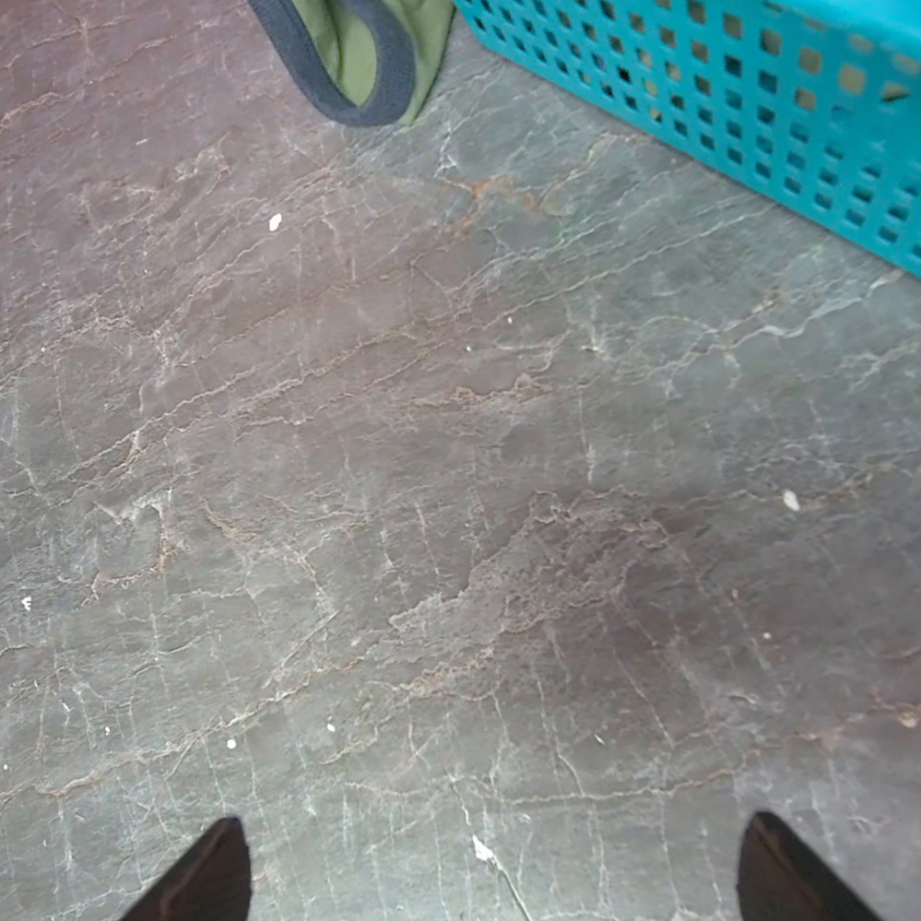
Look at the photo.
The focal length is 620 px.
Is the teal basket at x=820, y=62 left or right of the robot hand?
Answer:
Hmm, right.
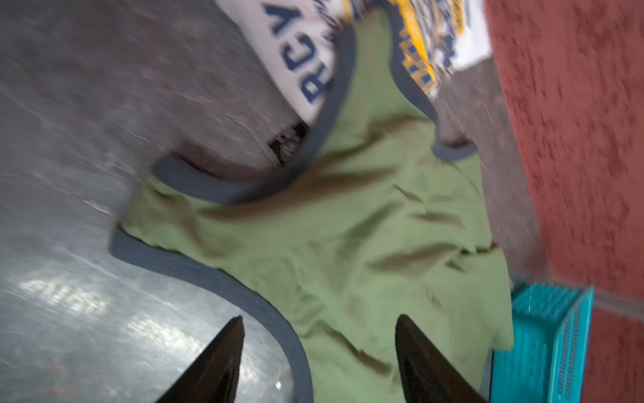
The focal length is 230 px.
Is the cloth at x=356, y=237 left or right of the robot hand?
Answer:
Hmm, right.
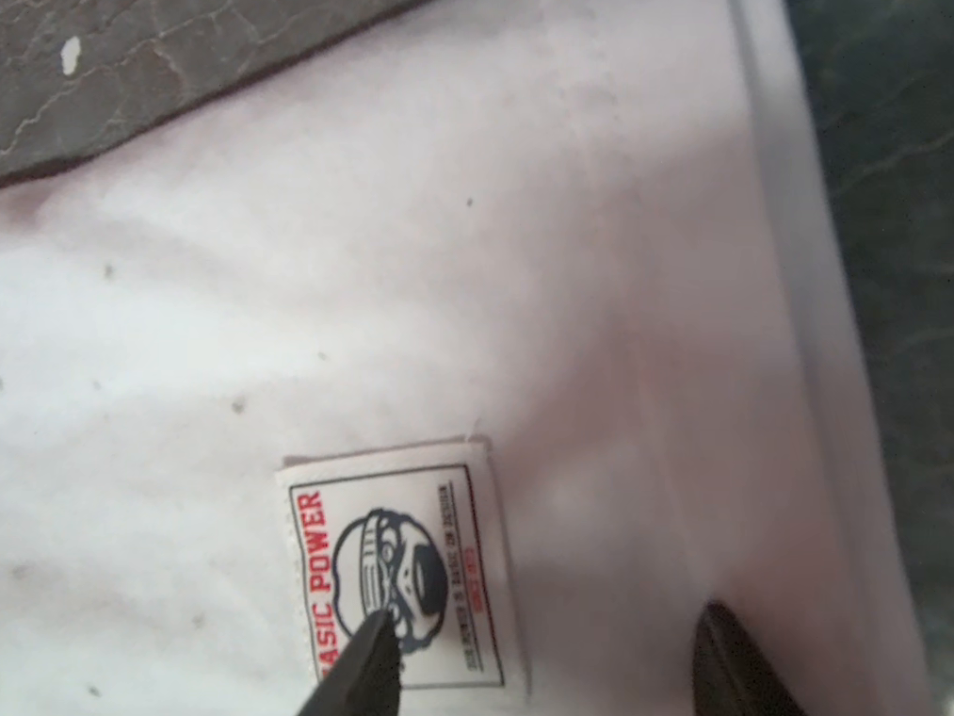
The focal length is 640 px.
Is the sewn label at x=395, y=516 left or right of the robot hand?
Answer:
Hmm, left.
